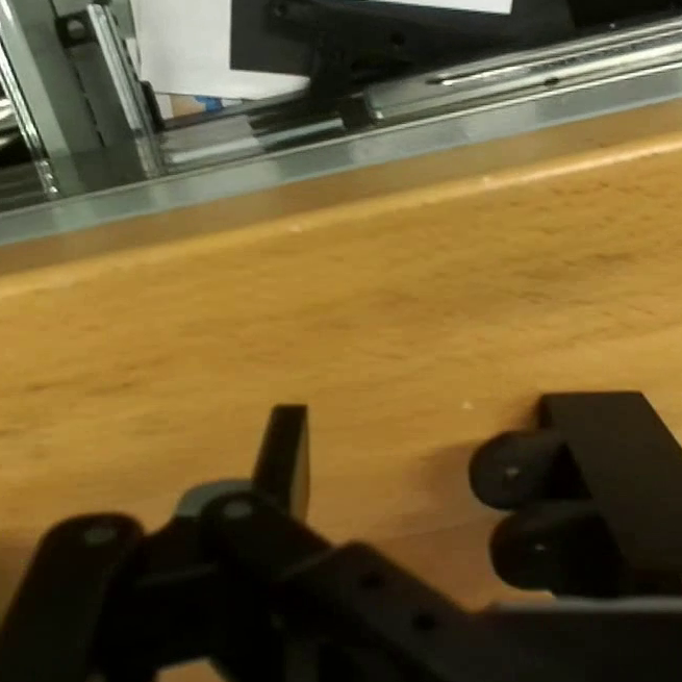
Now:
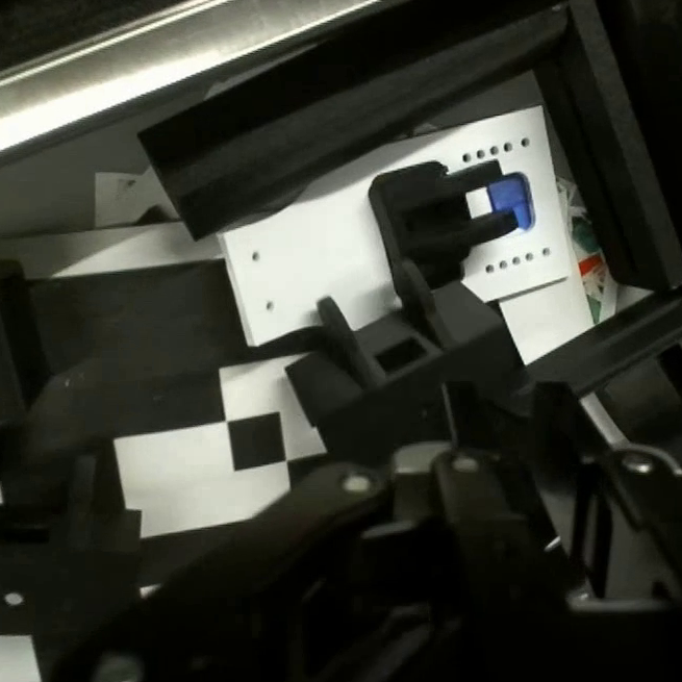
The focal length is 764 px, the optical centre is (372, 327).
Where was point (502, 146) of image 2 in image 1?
out of view
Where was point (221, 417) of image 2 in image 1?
out of view
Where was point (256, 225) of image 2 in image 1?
out of view
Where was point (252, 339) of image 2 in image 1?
out of view
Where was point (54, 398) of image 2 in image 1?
out of view
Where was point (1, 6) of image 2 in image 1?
out of view
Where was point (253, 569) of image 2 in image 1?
on the gripper
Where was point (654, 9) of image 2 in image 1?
out of view
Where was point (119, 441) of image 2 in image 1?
out of view
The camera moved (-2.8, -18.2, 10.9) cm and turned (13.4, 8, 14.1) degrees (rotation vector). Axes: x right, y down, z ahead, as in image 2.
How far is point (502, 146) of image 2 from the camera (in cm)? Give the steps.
Match in image 1: out of view, so can't triangulate
Estimated depth ≈ 29.9 cm
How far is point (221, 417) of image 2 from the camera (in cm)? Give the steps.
Match in image 1: out of view, so can't triangulate
Estimated depth ≈ 29.2 cm
